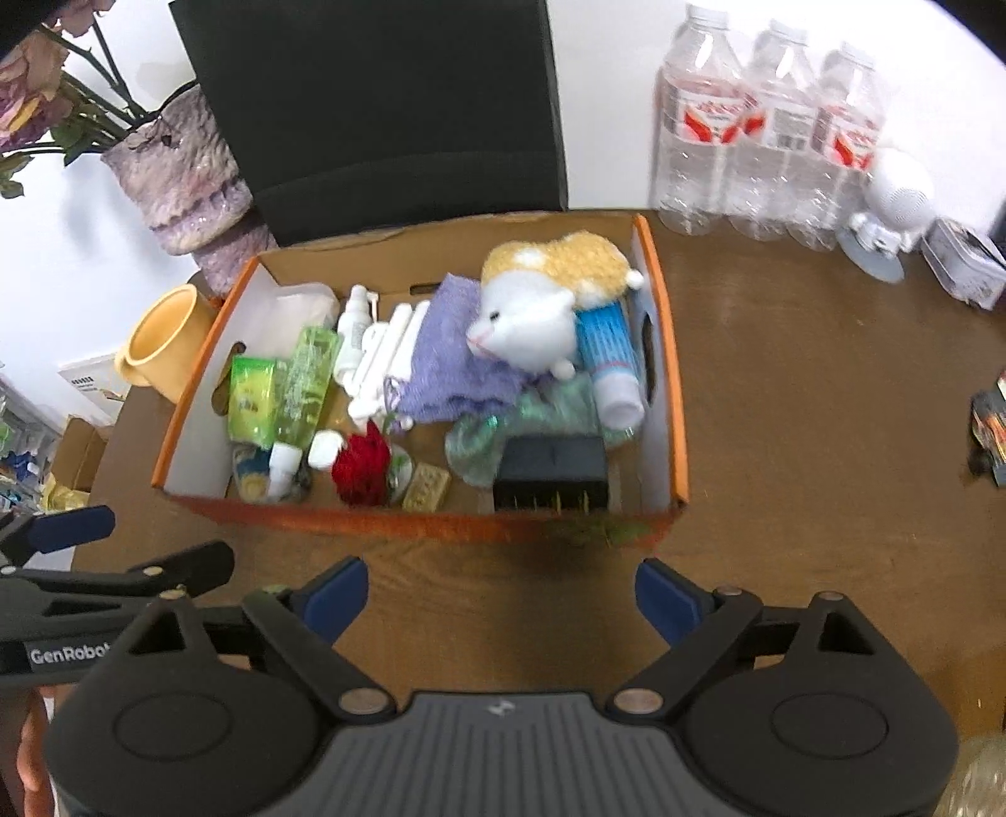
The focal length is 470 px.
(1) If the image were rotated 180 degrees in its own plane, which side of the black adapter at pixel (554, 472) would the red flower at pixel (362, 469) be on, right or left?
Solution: Right.
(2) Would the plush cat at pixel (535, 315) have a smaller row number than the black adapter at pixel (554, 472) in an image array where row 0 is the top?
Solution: Yes.
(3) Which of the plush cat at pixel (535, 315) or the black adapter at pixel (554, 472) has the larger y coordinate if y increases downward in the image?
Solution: The black adapter.
